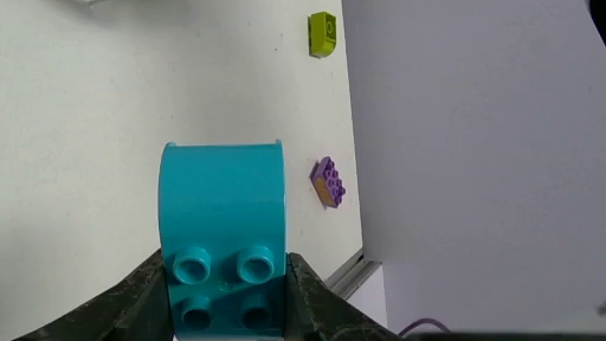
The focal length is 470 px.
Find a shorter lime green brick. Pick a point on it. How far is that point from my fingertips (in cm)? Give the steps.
Where the fingertips would meet: pixel (230, 261), depth ~ 14.9 cm
Shorter lime green brick: pixel (322, 24), depth ~ 55.5 cm
Ahead = object depth - fingertip depth = 55.5 - 14.9 = 40.6 cm
Right of the fingertips ~ 9.6 cm
Down from the fingertips ~ -23.9 cm
Total distance = sqrt(ahead**2 + right**2 + down**2) = sqrt(40.6**2 + 9.6**2 + (-23.9)**2) = 48.1 cm
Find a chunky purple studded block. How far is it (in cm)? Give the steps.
Pixel: (324, 178)
Opposite edges: (318, 162), (337, 206)
Apparent size = sqrt((337 - 318)**2 + (206 - 162)**2) = 48 px
Actual size ~ 6.4 cm
Distance from the camera = focal length * actual size / apparent size = 470 * 6.4 / 48 = 62.7 cm
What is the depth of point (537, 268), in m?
0.653
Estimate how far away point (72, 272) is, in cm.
31.2
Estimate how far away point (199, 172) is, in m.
0.120
